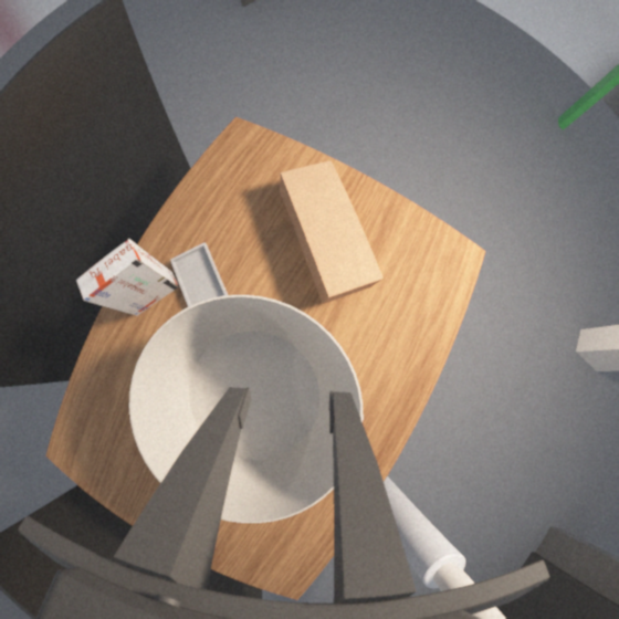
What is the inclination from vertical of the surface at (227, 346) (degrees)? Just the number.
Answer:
90
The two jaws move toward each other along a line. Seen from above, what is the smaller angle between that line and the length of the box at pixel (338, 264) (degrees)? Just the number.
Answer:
68
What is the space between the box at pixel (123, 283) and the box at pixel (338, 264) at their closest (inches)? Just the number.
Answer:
7.6
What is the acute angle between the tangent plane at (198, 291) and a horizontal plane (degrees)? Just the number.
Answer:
0
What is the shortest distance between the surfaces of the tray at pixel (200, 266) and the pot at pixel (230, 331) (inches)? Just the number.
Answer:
1.6
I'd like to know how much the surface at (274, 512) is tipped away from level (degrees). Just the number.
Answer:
89
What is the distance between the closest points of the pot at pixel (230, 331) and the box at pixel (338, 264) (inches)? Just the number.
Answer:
2.0
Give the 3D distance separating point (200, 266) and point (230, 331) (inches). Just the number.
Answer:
4.2
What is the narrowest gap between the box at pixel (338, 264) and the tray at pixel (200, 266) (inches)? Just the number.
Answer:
4.9
